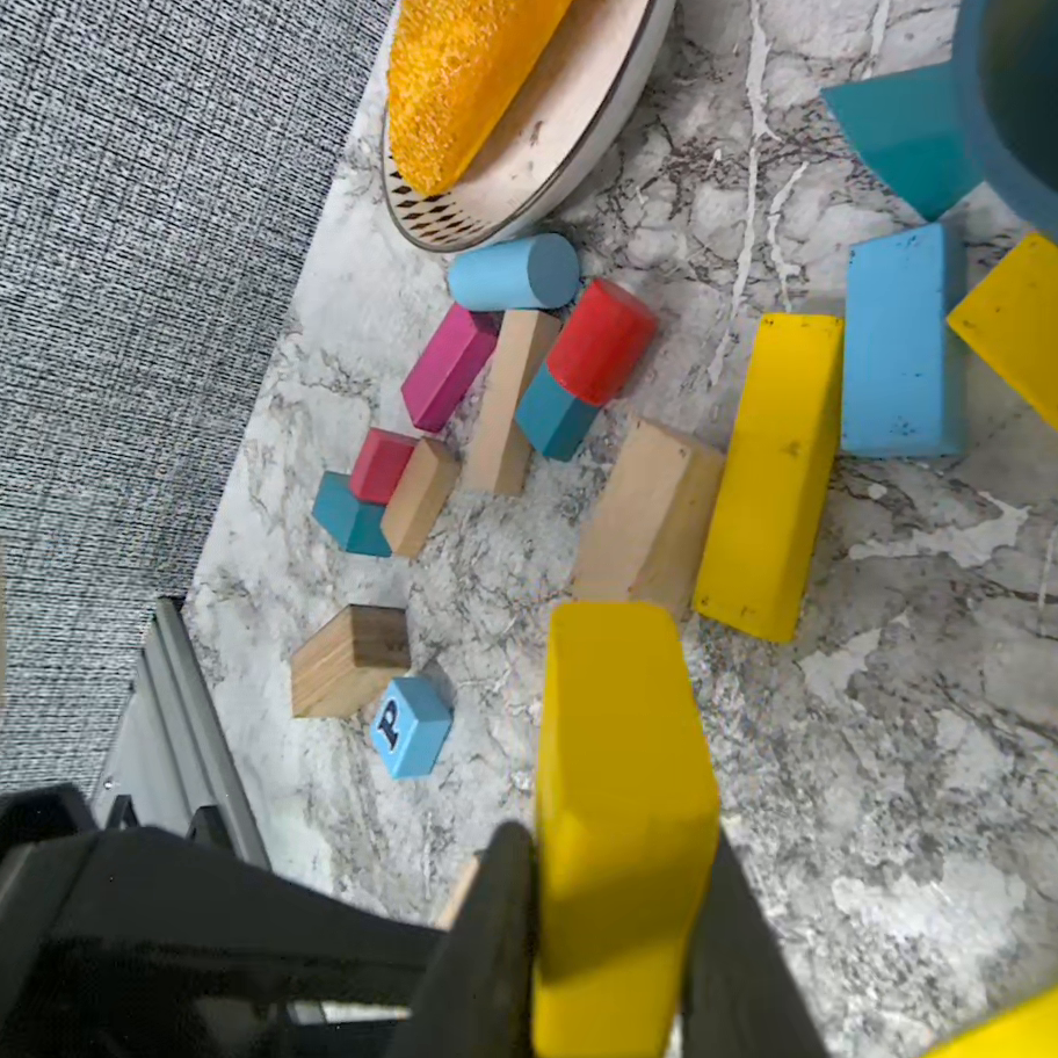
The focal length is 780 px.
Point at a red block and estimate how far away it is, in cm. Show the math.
Location: (603, 342)
Edge pixels: (570, 393), (630, 294)
Apparent size = √((630 - 570)² + (393 - 294)²) = 116 px
Physical size ≈ 4.1 cm
Distance = focal length · physical size / apparent size = 780 · 4.1 / 116 = 27.6 cm
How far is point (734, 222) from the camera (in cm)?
28.6
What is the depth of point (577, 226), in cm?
35.3
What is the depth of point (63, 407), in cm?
55.8
